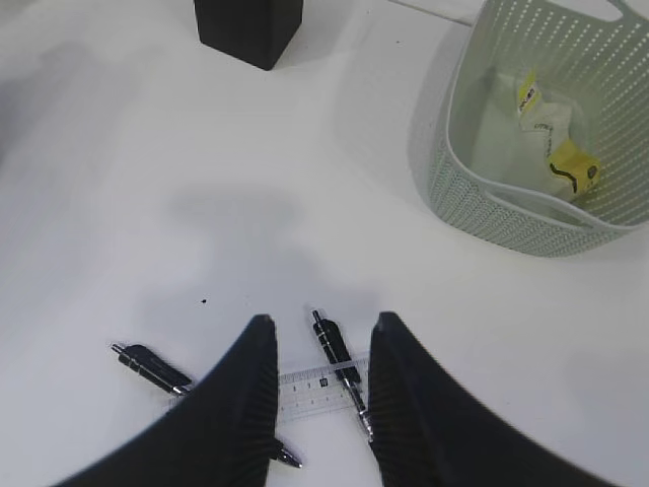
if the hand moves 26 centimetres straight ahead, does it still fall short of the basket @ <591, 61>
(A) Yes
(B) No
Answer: (A)
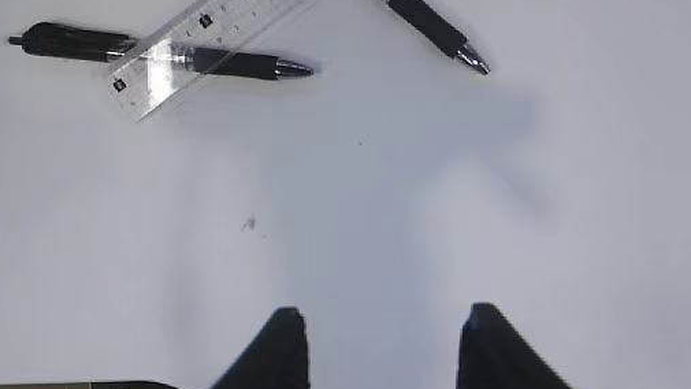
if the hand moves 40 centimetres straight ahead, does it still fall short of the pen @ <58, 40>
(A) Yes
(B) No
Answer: (B)
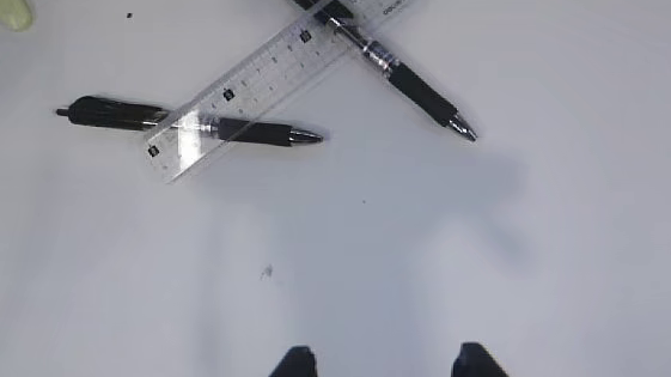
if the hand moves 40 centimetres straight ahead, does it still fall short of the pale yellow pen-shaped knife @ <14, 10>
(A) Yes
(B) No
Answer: (B)
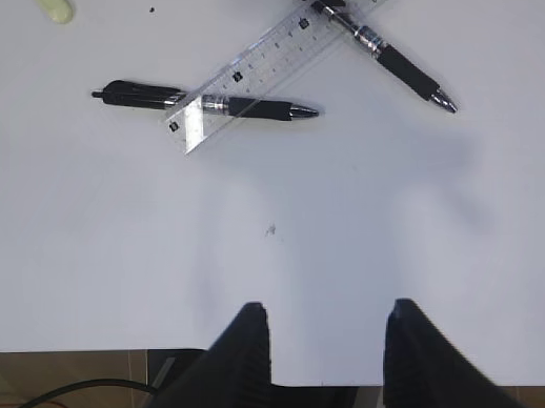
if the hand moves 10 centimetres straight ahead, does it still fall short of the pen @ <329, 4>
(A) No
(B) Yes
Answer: (B)
